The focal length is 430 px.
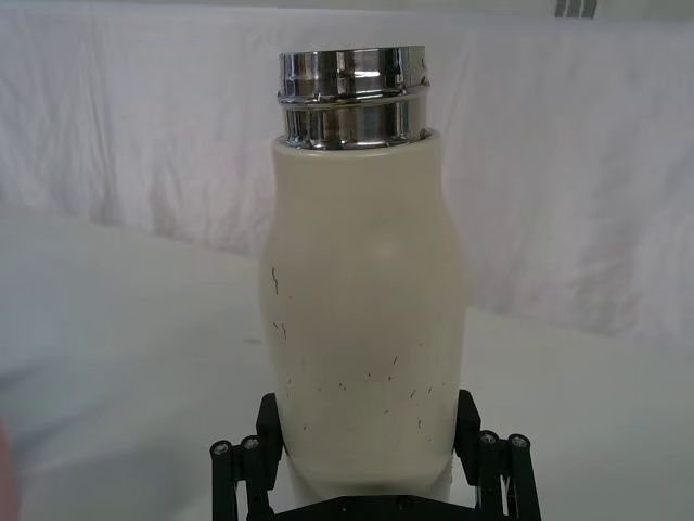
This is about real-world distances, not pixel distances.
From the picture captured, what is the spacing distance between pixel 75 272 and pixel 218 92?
295 millimetres

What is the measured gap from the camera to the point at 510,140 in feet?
1.550

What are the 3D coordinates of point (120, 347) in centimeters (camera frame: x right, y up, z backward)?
(-21.3, -7.5, -39.3)

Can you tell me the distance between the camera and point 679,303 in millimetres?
483

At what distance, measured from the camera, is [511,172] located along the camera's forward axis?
0.485 m

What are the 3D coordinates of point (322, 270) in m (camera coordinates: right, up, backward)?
(-0.008, -0.001, -0.118)

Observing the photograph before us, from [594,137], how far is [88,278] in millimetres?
594

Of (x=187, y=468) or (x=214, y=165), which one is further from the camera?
(x=214, y=165)

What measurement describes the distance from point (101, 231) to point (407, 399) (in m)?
0.647

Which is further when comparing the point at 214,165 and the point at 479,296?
the point at 214,165

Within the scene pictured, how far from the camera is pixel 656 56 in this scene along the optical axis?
0.405 metres

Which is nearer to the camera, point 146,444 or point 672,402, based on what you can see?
point 146,444

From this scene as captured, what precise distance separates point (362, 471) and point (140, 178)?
0.666 m

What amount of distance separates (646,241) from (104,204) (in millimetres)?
796

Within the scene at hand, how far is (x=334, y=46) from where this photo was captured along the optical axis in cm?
49.7

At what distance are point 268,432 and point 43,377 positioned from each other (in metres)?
0.302

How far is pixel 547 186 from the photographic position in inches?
18.85

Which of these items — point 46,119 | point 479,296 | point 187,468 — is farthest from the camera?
point 46,119

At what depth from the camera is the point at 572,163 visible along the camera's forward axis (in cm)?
46.2

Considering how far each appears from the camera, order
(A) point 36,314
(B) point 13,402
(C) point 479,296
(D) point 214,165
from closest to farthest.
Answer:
(B) point 13,402 → (A) point 36,314 → (C) point 479,296 → (D) point 214,165

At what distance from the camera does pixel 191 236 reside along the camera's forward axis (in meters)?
0.688

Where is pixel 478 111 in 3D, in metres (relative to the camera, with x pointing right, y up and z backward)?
(0.141, 0.173, -0.470)

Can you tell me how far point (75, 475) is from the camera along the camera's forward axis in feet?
0.895
